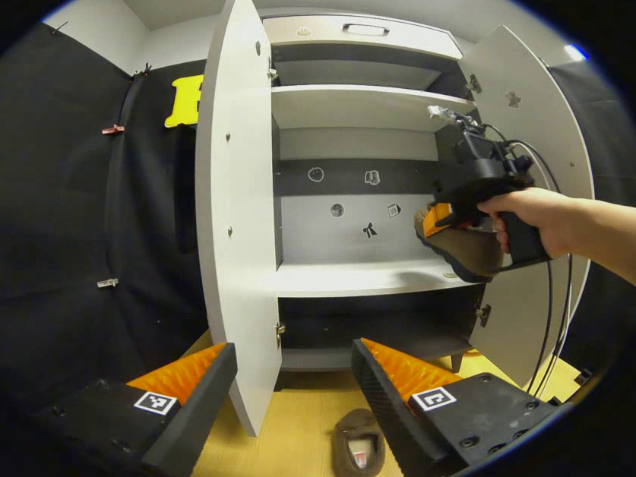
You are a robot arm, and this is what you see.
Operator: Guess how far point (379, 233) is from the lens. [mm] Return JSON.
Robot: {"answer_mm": 717}
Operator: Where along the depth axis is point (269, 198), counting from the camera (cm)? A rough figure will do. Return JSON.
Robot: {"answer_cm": 39}
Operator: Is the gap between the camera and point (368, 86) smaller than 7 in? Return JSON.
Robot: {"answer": false}
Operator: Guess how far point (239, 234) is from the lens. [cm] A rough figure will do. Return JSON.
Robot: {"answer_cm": 24}
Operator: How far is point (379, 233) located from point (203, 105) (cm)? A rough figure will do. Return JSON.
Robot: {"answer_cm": 63}
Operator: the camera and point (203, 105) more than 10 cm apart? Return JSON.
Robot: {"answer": true}
